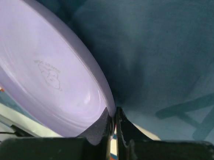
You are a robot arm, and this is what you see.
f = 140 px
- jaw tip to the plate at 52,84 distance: 0.090 m
